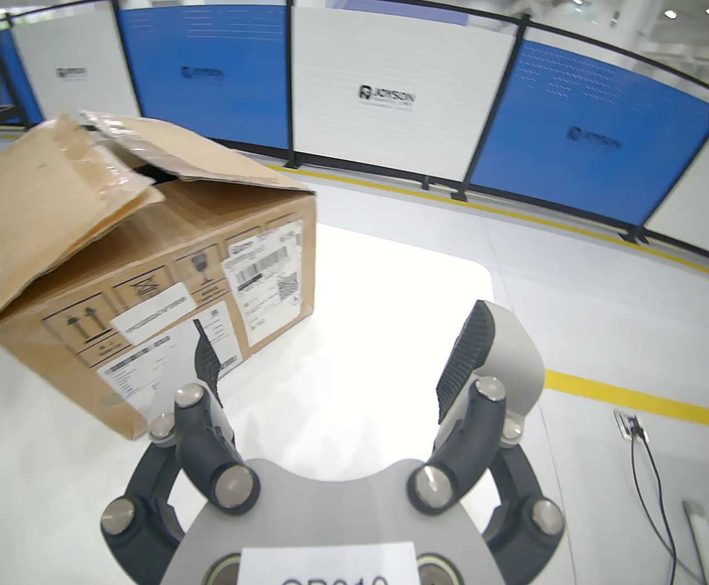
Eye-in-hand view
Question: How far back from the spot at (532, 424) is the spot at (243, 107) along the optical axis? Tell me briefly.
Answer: Close to 127 centimetres.

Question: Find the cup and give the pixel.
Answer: I'd need a view that shows the cup, and this one doesn't.

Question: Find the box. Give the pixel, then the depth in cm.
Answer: (167, 250), 17 centimetres

